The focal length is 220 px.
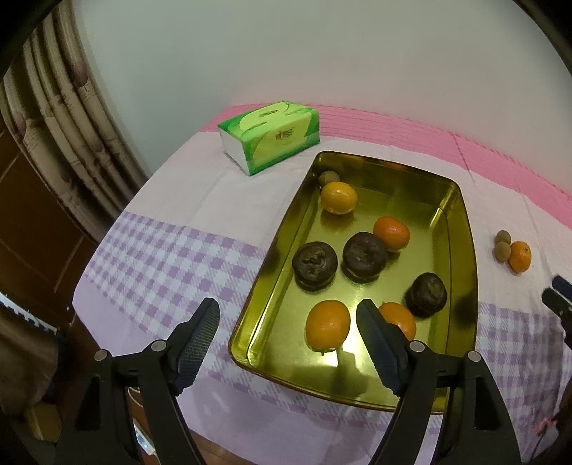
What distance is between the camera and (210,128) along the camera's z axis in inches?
17.25

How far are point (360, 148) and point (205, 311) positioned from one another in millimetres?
328

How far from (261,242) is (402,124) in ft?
1.260

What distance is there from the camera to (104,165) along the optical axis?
70.9cm

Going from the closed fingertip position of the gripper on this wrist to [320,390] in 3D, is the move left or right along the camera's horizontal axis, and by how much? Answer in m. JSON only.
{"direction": "right", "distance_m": 0.027}

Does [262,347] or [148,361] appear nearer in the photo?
[148,361]

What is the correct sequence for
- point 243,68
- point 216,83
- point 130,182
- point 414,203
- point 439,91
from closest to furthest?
point 414,203
point 439,91
point 243,68
point 216,83
point 130,182

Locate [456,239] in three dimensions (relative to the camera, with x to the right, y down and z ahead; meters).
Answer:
(0.181, -0.003, 0.184)

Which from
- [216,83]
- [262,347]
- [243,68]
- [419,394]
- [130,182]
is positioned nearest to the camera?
[419,394]

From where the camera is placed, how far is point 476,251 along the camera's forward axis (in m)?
0.193

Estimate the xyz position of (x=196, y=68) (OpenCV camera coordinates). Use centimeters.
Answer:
(-24.7, -47.4, 42.3)

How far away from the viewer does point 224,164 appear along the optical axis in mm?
334

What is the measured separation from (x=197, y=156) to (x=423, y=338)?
434 mm

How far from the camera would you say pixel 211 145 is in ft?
1.258

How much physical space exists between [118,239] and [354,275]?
0.338m

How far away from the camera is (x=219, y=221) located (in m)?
0.260

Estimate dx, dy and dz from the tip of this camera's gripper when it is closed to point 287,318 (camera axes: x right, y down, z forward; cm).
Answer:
(0.1, 3.3, 5.5)

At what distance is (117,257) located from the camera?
0.253 m

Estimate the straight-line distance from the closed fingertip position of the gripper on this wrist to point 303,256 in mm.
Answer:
65

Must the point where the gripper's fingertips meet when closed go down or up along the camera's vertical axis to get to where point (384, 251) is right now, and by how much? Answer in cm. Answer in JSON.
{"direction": "up", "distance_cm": 2.6}

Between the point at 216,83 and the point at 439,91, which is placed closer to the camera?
the point at 439,91

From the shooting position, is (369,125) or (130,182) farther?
(130,182)

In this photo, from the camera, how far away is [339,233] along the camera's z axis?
22.9cm

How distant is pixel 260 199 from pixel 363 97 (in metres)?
0.349

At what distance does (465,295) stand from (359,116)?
1.297ft

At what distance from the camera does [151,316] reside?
0.647ft

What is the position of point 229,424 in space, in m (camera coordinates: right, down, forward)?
(-0.049, 0.155, 0.134)
